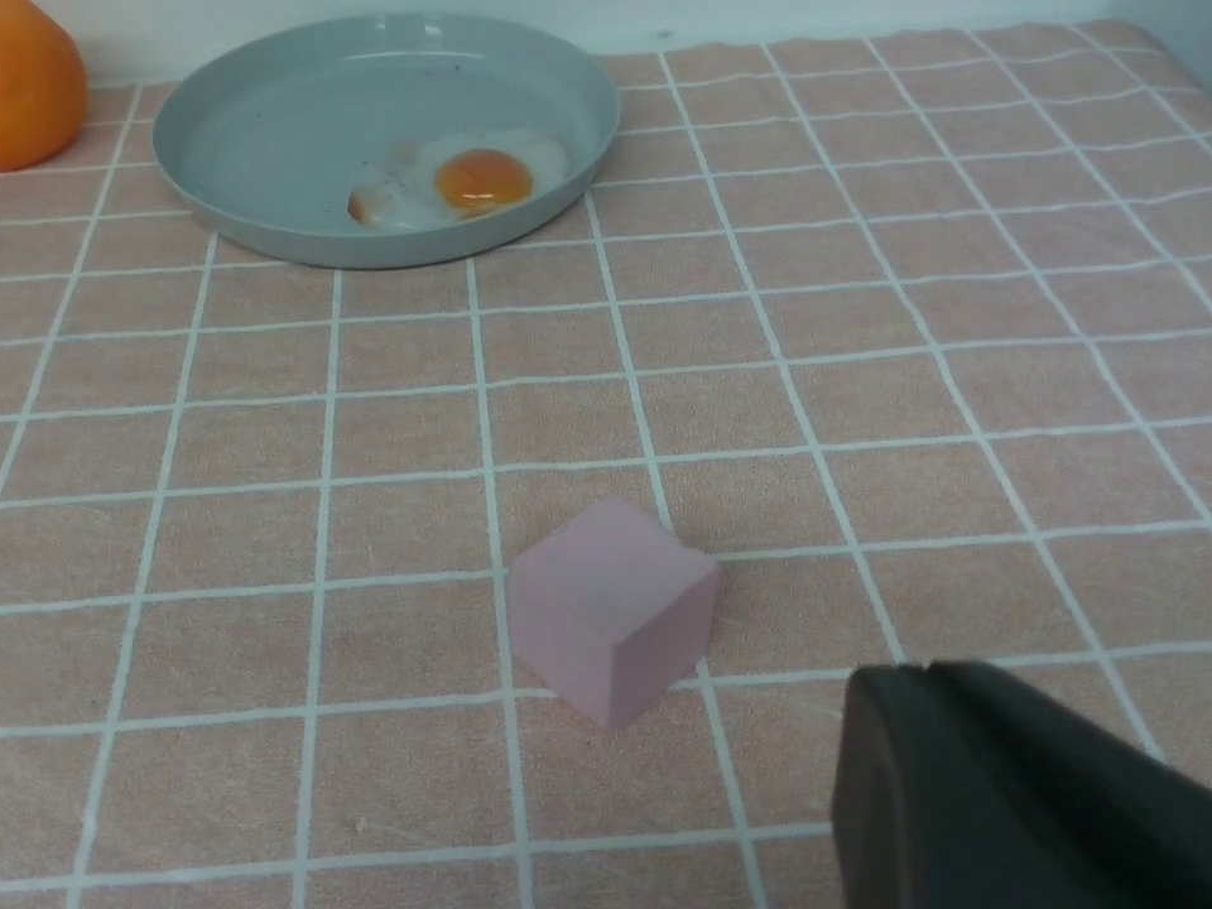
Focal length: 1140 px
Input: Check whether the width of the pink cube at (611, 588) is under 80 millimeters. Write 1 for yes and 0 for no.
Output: 1
